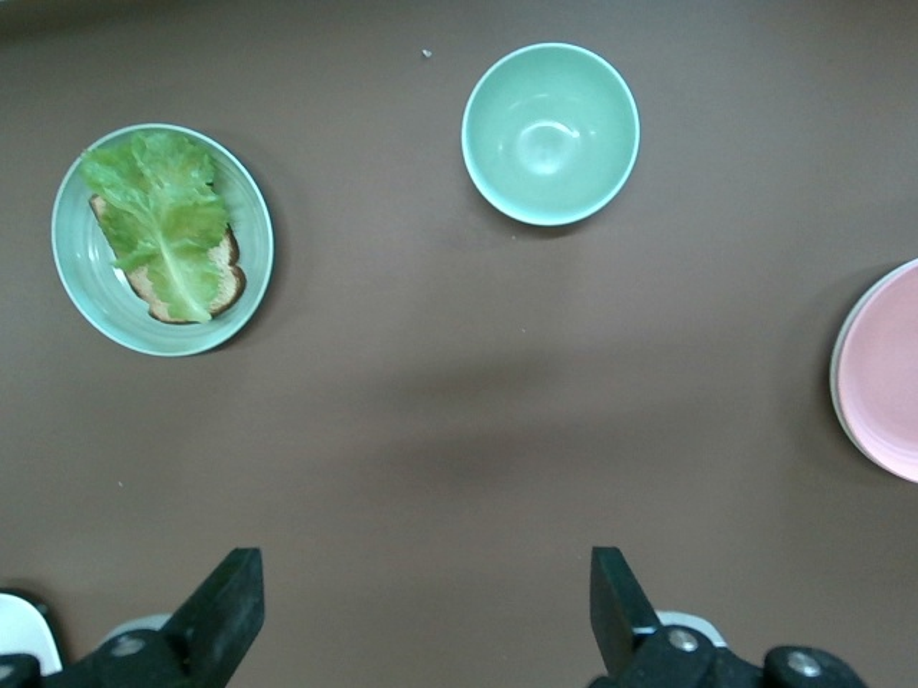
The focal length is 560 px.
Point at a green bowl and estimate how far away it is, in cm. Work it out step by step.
Position in the image: (550, 122)
Endpoints: (550, 43), (550, 224)
Size in pixels = 224 − 43 = 181 px
Actual size ≈ 13.5 cm
Depth = focal length × actual size ÷ size in pixels = 560 × 13.5 ÷ 181 = 41.8 cm
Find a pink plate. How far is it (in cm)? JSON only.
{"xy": [875, 357], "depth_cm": 47.1}
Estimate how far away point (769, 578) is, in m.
0.510
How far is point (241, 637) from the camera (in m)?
0.135
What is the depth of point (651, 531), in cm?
51.0
